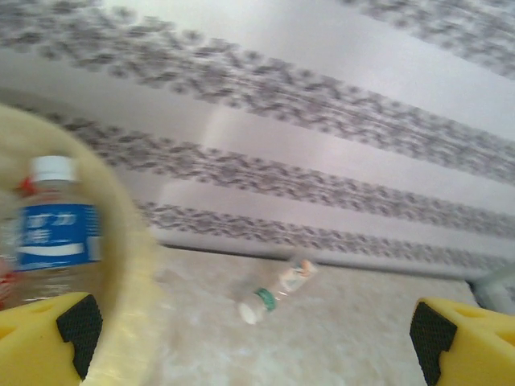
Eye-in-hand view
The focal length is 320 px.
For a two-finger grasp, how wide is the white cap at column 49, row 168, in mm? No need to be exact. 20 mm
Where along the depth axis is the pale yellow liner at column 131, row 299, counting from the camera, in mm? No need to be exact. 197 mm
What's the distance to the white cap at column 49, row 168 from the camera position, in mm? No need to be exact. 250 mm
